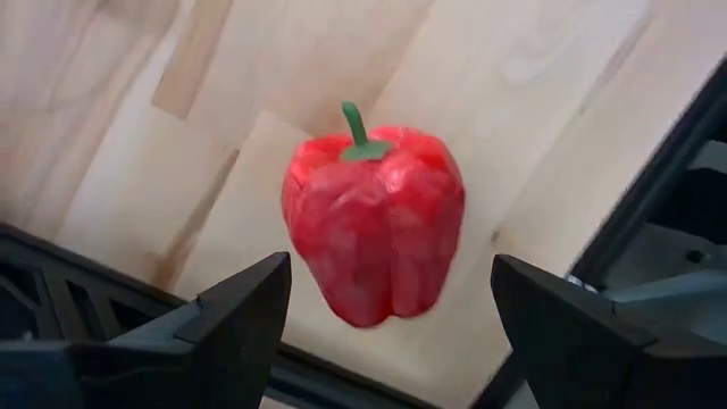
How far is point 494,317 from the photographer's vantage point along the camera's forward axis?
21.8 centimetres

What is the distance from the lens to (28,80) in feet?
0.514

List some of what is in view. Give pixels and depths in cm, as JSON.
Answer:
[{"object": "pepper", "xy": [375, 222], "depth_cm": 12.3}]

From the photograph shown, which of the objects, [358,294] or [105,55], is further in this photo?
[105,55]

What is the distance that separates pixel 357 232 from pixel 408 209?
0.061 feet

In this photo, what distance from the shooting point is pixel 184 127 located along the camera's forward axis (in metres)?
0.169

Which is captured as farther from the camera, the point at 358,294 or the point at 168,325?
the point at 358,294

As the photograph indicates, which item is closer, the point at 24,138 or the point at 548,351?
the point at 548,351

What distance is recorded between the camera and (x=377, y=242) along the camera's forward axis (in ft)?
0.412

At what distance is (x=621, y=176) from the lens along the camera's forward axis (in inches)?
7.99

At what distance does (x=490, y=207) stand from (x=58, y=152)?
211 millimetres

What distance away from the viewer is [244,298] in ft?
0.244

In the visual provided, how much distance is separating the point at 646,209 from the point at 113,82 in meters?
0.284

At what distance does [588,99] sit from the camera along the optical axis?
0.189 m

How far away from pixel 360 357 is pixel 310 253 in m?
0.113

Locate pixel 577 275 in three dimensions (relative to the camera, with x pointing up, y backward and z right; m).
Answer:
(-0.040, -0.216, 0.125)

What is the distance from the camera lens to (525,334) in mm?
88

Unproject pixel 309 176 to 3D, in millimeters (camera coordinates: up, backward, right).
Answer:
(11, -128, -20)
